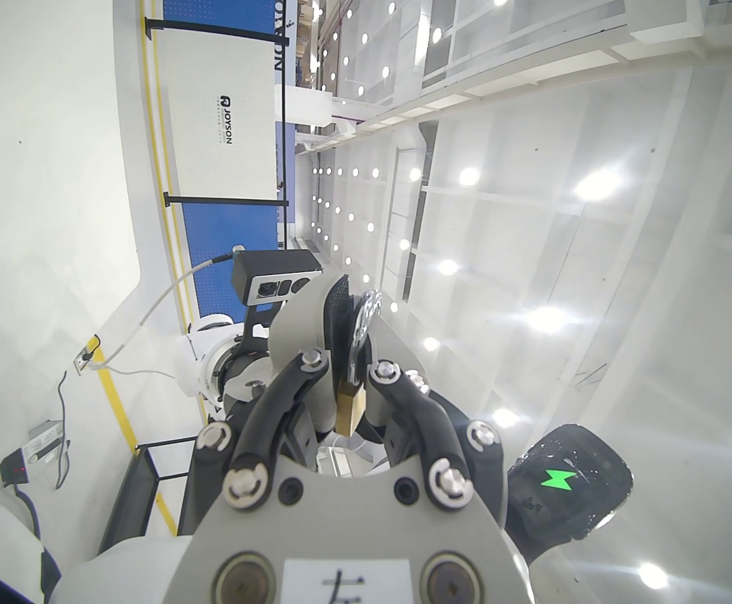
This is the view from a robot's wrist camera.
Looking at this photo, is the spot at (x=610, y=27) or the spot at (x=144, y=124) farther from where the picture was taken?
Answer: the spot at (x=610, y=27)
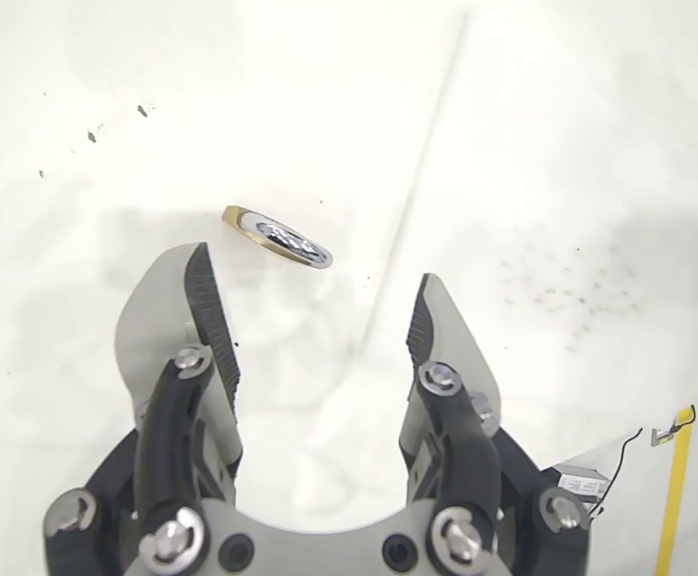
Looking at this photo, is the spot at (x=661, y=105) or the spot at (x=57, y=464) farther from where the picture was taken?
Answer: the spot at (x=661, y=105)
